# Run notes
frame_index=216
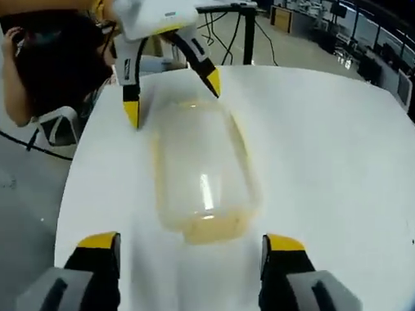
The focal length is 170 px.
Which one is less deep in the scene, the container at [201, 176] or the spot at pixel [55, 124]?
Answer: container at [201, 176]
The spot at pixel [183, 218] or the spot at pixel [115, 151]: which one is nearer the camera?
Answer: spot at pixel [183, 218]
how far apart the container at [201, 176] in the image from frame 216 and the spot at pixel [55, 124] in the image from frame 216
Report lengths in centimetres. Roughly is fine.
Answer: 87
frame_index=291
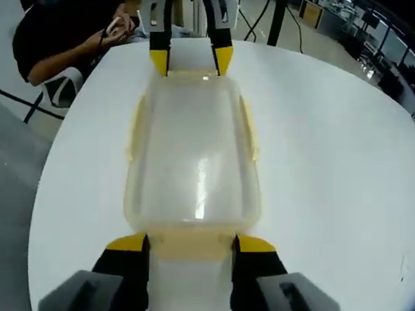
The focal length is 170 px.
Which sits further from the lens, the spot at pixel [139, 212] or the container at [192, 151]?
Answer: container at [192, 151]
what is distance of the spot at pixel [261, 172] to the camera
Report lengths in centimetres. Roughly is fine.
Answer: 16
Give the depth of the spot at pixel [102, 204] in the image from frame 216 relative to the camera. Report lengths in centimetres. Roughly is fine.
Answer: 17
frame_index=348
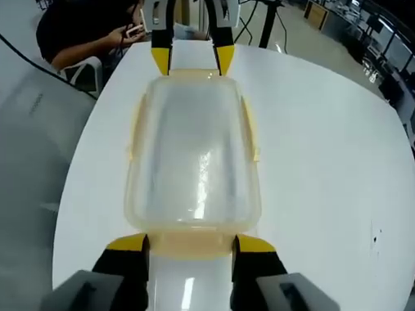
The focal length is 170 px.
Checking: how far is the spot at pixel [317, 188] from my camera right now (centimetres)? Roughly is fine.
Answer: 23
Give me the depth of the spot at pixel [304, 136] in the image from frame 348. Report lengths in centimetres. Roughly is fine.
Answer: 27
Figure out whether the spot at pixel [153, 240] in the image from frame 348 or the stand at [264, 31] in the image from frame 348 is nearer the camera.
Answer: spot at pixel [153, 240] in the image from frame 348
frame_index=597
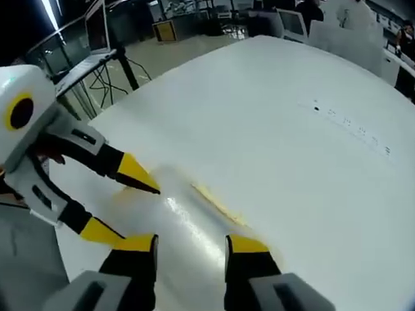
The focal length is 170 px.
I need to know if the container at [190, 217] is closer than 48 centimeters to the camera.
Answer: Yes
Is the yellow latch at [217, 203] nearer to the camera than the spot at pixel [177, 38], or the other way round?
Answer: yellow latch at [217, 203]
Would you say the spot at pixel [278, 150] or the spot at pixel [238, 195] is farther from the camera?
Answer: spot at pixel [278, 150]
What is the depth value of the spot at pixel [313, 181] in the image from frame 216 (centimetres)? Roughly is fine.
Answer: 19
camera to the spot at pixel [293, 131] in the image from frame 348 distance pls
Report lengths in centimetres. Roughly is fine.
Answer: 28
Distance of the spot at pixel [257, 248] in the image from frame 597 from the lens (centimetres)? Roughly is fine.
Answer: 9
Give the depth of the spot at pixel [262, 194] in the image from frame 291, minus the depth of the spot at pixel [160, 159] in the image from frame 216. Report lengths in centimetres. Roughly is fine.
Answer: -6
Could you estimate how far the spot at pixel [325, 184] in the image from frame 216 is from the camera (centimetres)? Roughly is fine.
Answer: 19
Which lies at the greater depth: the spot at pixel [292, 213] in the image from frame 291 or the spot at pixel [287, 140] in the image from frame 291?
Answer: spot at pixel [287, 140] in the image from frame 291
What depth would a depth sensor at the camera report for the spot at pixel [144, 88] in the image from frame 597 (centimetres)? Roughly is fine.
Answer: 51
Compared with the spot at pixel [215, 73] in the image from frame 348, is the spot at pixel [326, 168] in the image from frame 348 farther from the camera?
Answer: Yes
